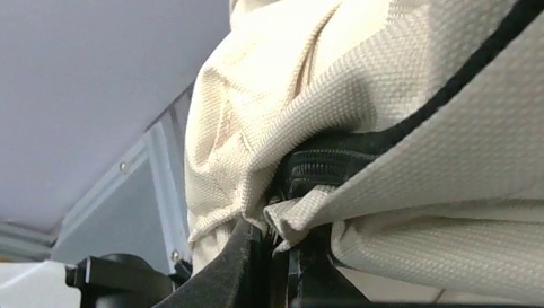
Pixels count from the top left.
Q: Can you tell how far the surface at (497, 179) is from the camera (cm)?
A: 8.6
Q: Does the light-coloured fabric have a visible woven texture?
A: Yes, the fabric has a visible woven texture.
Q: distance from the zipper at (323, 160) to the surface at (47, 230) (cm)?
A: 59.5
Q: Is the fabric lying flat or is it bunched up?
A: Bunched up and folded
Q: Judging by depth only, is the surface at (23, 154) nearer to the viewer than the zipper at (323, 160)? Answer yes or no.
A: no
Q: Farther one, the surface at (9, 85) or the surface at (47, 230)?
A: surface at (47, 230)
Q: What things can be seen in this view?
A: There is a cream woven fabric item with a black zipper, black gripper parts, and a grey panel with a metal-looking frame.
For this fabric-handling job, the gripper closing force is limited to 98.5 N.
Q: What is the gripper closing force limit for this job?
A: 98.5 N
